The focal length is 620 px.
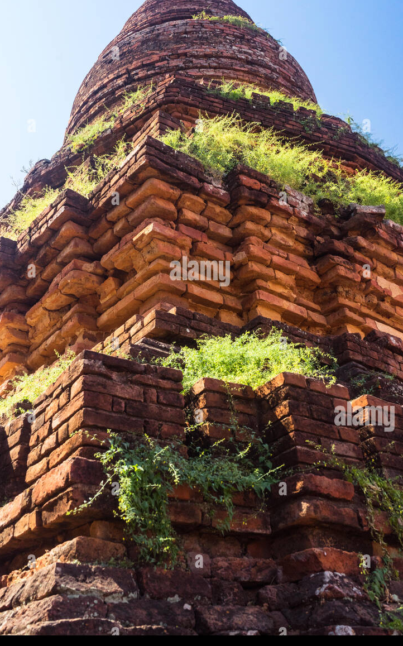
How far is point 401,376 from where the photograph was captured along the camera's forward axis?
476 cm

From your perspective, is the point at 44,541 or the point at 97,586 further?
the point at 44,541

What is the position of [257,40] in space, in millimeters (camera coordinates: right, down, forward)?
(922, -4687, 10028)

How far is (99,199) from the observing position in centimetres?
520

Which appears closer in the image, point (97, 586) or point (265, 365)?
point (97, 586)

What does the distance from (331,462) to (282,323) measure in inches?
67.8

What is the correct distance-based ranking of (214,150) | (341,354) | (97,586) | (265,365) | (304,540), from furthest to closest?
(214,150)
(341,354)
(265,365)
(304,540)
(97,586)

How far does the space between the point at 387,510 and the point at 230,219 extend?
2790 mm

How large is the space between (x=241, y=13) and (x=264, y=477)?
36.6 feet

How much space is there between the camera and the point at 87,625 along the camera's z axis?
200 centimetres

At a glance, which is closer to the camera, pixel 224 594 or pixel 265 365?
pixel 224 594

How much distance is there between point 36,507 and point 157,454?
562 millimetres

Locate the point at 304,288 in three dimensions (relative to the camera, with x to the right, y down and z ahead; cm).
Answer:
(87, -29, 521)

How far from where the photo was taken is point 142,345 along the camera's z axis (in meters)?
3.65

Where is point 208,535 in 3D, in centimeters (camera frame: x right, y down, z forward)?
(3, 89, 263)

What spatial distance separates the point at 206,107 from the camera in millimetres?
6827

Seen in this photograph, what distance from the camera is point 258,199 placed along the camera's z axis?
505 centimetres

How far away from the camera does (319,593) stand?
2406 millimetres

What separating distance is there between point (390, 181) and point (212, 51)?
351 centimetres

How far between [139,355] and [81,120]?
6.97 metres

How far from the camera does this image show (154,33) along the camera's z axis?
9.78 metres

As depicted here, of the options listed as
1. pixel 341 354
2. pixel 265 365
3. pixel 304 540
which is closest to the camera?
pixel 304 540

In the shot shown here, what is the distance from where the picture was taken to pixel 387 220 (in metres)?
5.90
